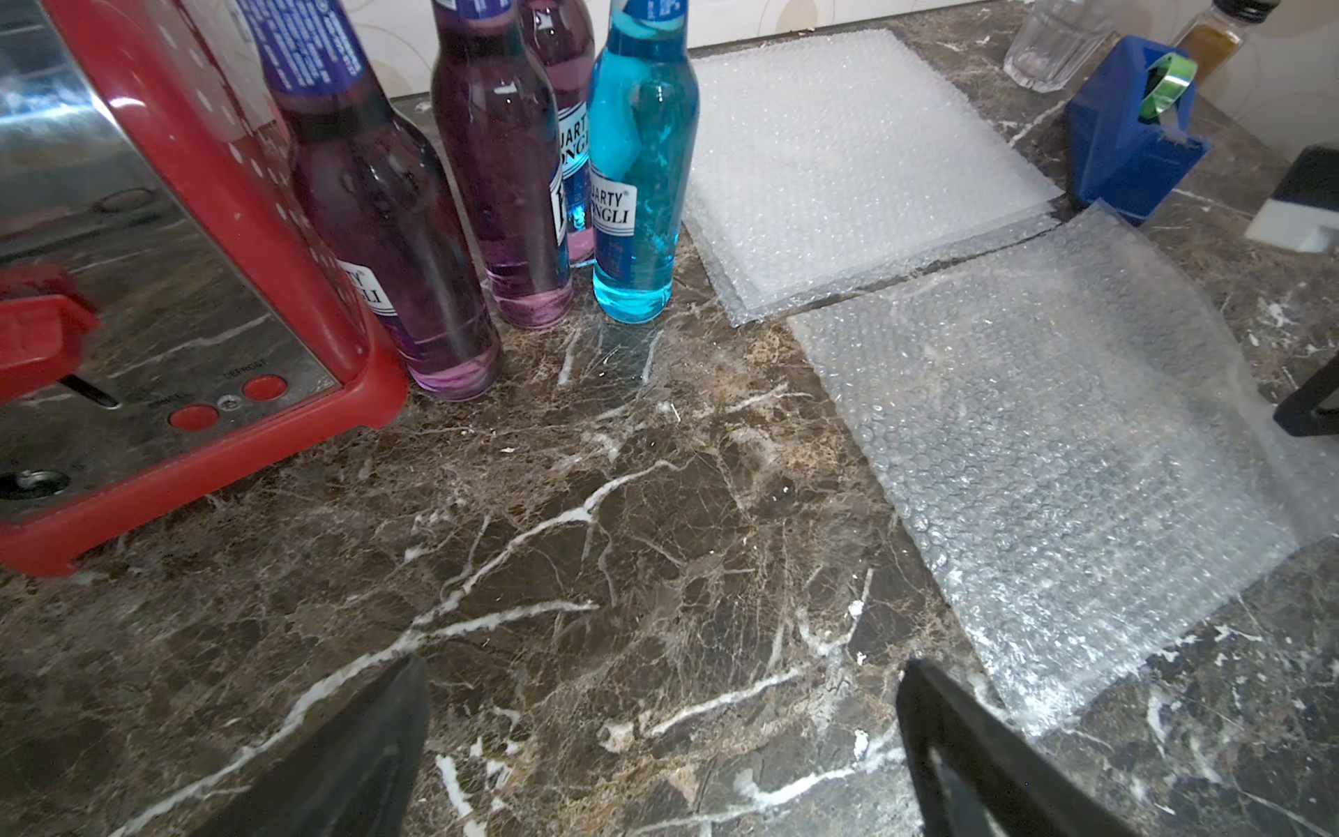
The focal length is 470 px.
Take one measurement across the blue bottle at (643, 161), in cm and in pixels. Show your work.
Real span ≈ 4.8 cm
Opposite edges: (591, 161), (690, 161)
Apparent span = 690 - 591 = 99 px
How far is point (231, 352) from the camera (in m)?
0.192
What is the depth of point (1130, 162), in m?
0.381
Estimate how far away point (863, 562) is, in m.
0.268
